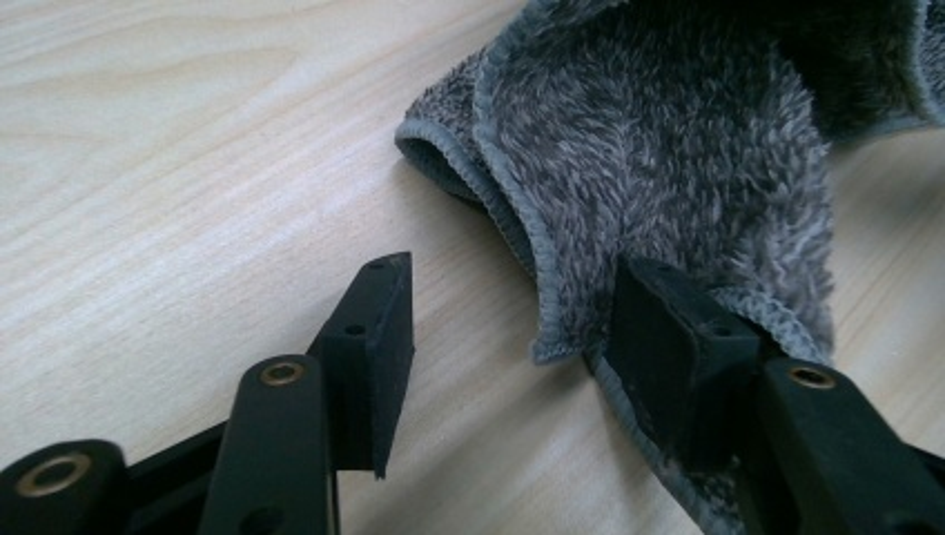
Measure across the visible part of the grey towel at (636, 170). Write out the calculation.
Physical span ≈ 8.5 cm
Edges: (448, 75), (826, 266)
Apparent span = √((826 − 448)² + (266 − 75)²) = 424 px
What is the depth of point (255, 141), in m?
0.128
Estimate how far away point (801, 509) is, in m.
0.052
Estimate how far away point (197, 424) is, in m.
0.101
